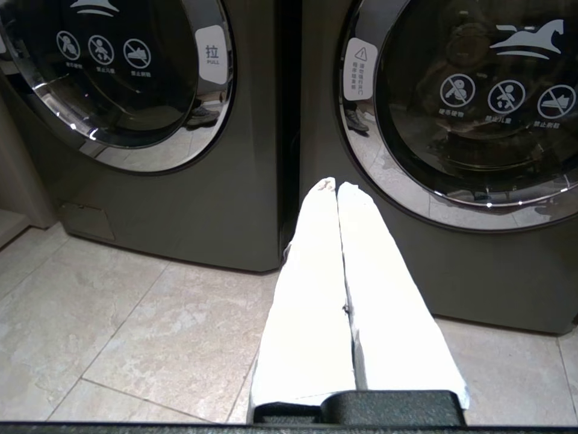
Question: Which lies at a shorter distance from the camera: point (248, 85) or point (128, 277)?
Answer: point (248, 85)

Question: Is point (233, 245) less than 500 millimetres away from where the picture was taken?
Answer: no

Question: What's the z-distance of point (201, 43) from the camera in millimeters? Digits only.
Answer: 701

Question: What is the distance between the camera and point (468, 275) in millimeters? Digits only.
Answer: 840

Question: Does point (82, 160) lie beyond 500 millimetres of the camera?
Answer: yes

